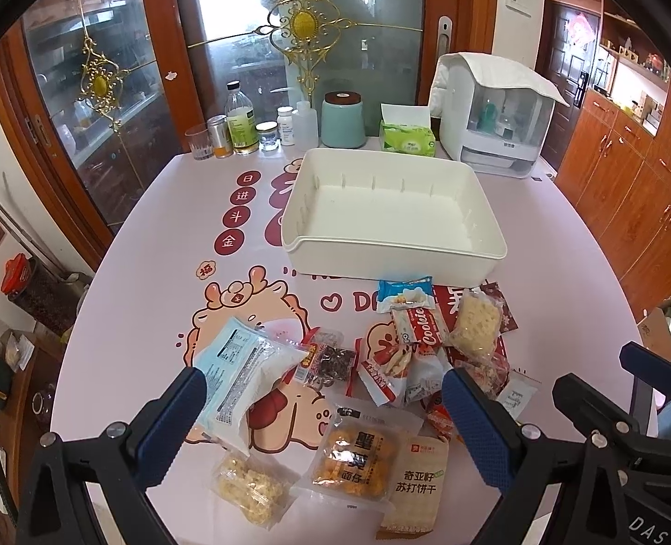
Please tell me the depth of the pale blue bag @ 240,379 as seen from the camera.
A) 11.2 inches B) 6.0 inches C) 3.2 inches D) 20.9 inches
A

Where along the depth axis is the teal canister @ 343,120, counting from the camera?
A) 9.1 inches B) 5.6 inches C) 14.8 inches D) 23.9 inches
D

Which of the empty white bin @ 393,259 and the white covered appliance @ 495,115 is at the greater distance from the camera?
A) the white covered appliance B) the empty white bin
A

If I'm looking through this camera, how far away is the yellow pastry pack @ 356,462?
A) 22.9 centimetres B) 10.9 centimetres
A

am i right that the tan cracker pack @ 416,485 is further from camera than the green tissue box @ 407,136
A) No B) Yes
A

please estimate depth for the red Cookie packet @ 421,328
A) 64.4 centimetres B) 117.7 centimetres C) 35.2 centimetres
C

